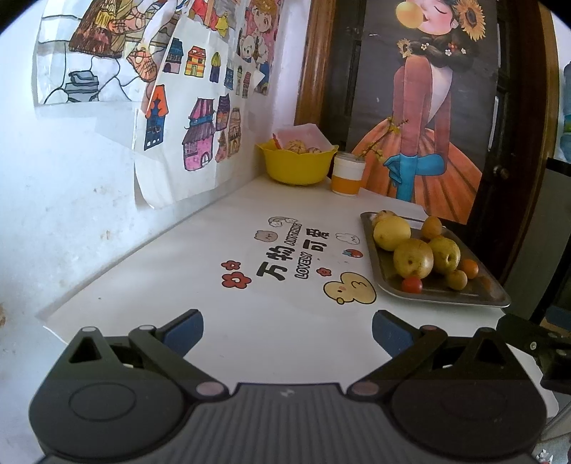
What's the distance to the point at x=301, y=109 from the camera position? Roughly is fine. 72 cm
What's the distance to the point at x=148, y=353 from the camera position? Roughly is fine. 7 cm
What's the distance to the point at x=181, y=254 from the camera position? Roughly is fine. 30 cm
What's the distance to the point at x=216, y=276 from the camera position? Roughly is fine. 27 cm
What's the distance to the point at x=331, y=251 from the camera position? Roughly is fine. 37 cm
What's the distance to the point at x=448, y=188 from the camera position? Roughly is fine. 92 cm
